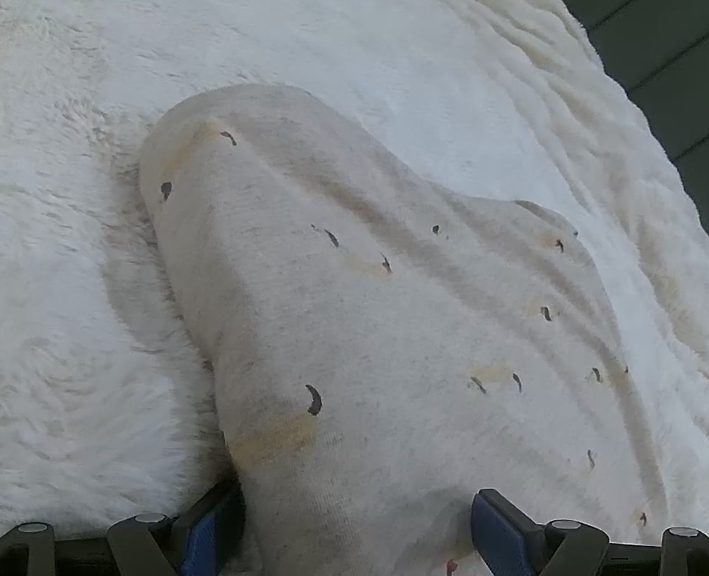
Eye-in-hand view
Q: Nearer to camera: pixel column 112, row 562, or pixel column 56, row 305?
A: Pixel column 112, row 562
Q: How much distance separates the camera from pixel column 170, row 354 (m)?
A: About 0.137 metres
Q: Depth ordering question: pixel column 373, row 118 in front of pixel column 539, row 363 relative to the camera? Write 1 for yes and 0 for no.
A: 0
Q: Find the distance between pixel column 558, row 383 and the camera. I need it in m.
A: About 0.210 metres
